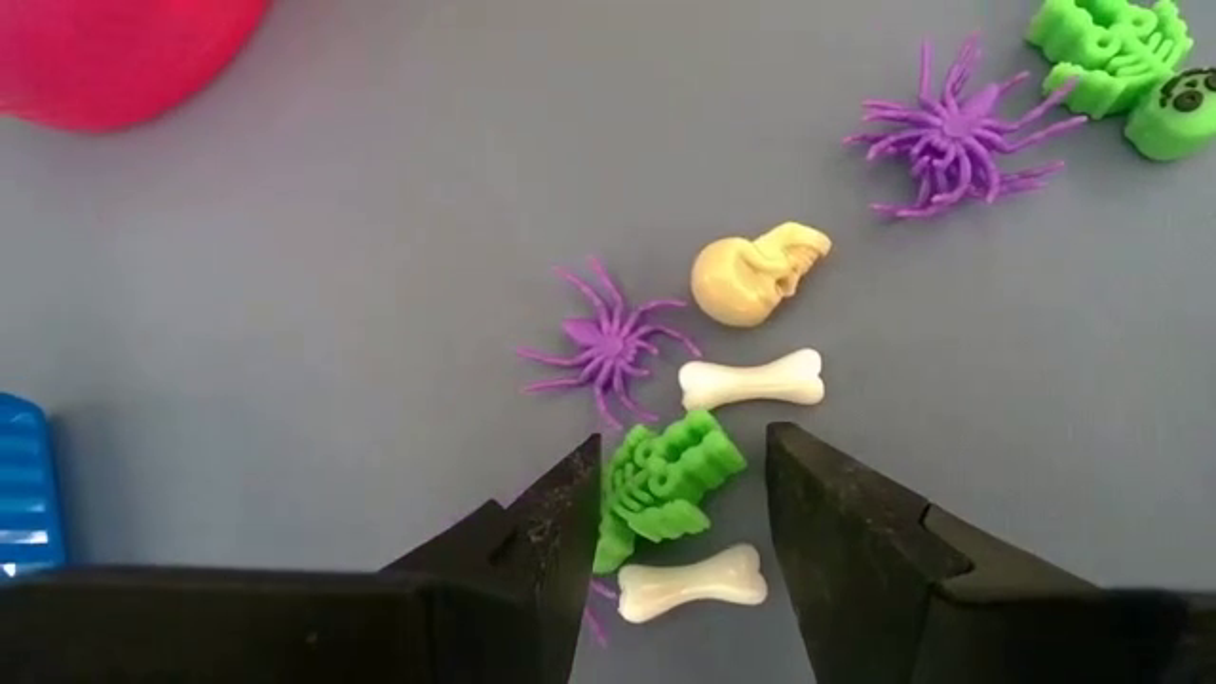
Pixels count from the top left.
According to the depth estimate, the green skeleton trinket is 4.1 inches from the camera.
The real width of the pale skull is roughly 0.5 inches.
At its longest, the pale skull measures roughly 0.9 inches.
